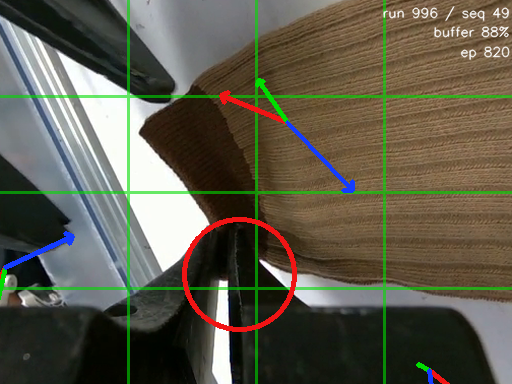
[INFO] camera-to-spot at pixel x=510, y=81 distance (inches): 3.1
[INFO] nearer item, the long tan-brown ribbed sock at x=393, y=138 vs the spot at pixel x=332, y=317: spot at pixel x=332, y=317
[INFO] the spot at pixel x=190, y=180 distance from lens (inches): 5.4
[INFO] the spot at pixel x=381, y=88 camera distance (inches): 3.7
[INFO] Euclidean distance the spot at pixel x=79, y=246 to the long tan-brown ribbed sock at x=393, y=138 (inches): 15.3
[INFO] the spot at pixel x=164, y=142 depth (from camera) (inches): 5.3
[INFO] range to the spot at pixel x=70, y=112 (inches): 10.9
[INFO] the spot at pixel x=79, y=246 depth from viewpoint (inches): 16.2
